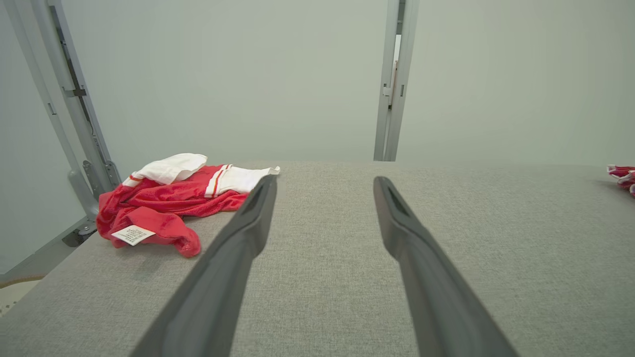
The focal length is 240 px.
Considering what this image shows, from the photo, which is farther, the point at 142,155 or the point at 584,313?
the point at 142,155

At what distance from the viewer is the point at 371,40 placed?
2.339 feet

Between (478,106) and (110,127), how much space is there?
126.5cm

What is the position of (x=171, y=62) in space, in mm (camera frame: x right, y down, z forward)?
(-460, -339, 753)

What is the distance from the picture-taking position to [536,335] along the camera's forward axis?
0.665ft

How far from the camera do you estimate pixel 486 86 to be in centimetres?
74.3

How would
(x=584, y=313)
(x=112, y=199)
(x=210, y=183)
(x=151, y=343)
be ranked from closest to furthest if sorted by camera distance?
(x=151, y=343), (x=584, y=313), (x=112, y=199), (x=210, y=183)

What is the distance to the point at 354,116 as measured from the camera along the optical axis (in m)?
0.81

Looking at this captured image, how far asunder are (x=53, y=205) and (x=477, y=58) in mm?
1385

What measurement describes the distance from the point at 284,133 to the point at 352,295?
2.190 feet

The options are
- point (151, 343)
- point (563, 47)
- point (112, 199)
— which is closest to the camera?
point (151, 343)

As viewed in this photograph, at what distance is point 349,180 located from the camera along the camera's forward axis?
44.6cm

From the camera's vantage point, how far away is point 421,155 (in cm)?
84.2

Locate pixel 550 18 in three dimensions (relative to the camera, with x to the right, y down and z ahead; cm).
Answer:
(66.7, -43.5, 65.8)

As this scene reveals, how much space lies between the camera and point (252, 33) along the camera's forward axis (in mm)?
714

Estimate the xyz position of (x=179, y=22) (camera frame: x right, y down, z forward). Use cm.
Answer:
(-41.2, -43.9, 70.5)

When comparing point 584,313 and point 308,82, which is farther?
point 308,82

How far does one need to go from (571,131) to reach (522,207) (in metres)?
0.73

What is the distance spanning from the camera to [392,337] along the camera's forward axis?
206 millimetres

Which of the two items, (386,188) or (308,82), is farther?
(308,82)

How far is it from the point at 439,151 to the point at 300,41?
1.917 ft

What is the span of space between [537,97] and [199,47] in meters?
1.07

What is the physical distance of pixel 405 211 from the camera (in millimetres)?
84
